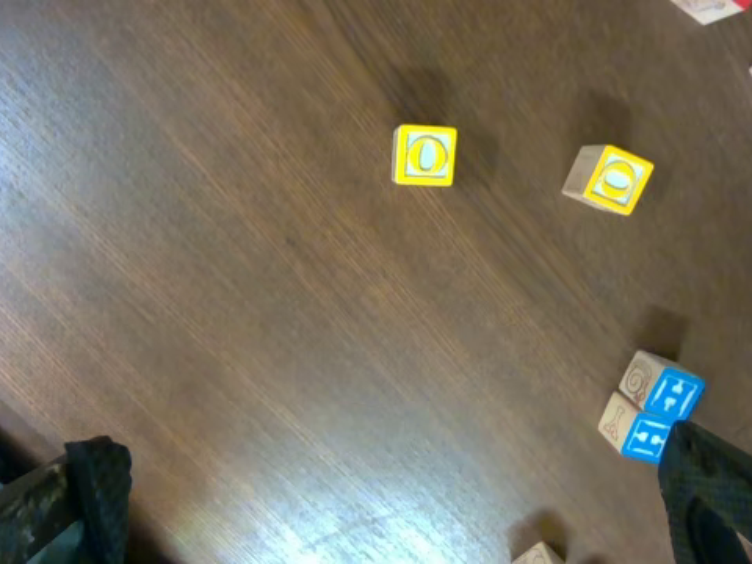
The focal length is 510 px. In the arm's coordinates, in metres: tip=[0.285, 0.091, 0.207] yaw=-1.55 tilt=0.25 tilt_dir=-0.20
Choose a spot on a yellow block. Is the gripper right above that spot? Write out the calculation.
Yellow block: at (422, 141)
Spot straight below the gripper: (357, 264)
Gap right in the picture ≈ 0.032 m
Gap up in the picture ≈ 0.070 m
Picture right, in the arm's axes = (cos(yaw), sin(yaw)) = (cos(-1.55), sin(-1.55)) = (0.021, -1.000)
Picture up, in the arm's axes = (-sin(yaw), cos(yaw)) = (1.000, 0.021)
Move = gap right × picture right + gap up × picture up = 0.032 × (0.021, -1.000) + 0.070 × (1.000, 0.021) = (0.071, -0.031) m
Target = tip + move = (0.285, 0.091) + (0.071, -0.031) = (0.356, 0.060) m
Distance to move = √(0.071² + (-0.031)²) = 0.077 m
Lined up (within 0.02 m)? 0.077 ≥ 0.02, so no
